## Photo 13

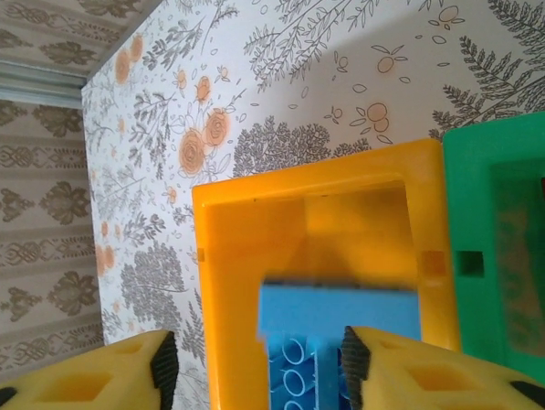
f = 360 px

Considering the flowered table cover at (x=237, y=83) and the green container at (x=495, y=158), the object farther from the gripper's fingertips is the flowered table cover.
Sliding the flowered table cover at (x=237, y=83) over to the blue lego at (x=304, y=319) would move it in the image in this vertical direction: down.
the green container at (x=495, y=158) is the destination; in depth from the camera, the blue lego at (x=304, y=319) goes closer
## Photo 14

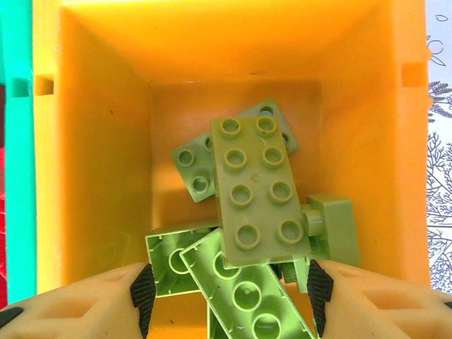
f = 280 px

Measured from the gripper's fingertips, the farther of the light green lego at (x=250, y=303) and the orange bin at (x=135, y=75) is the orange bin.
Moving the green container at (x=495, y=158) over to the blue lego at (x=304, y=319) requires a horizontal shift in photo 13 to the left.
